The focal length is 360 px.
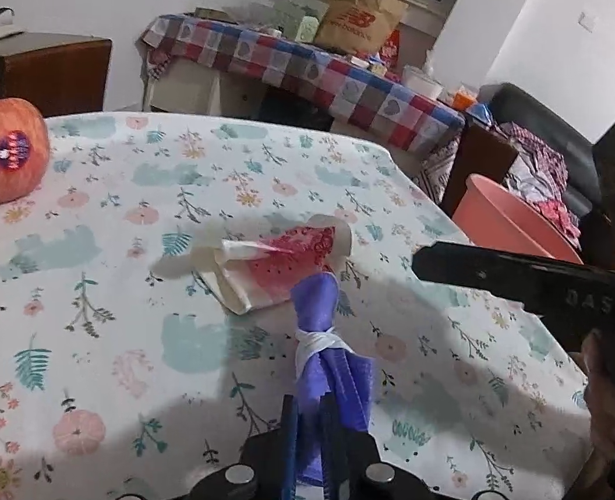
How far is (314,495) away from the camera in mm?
122

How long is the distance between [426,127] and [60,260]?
3.809ft

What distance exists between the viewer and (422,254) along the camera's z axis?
18.4 cm

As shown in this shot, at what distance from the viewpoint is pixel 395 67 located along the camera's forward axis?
169.7 cm

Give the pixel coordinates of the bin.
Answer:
(516, 217)

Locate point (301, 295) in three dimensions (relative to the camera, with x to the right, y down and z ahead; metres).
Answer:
(-0.003, 0.022, 0.172)

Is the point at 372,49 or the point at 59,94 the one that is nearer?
the point at 59,94

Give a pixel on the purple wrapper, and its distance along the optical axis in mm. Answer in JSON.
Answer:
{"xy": [333, 362], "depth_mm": 141}

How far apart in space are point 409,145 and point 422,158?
6.3 centimetres

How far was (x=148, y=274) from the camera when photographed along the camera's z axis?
0.19 metres

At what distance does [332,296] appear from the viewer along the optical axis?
171 mm

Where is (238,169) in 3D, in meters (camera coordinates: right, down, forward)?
(-0.062, -0.075, 0.321)

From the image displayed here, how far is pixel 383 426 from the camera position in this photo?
162 millimetres

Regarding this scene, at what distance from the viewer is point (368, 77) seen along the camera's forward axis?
43.44 inches

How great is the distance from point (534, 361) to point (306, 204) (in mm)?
241

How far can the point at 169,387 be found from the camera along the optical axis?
142 mm

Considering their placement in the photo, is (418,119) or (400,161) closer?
(418,119)

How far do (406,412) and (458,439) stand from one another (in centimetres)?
3.6

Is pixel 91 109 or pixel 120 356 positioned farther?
pixel 91 109
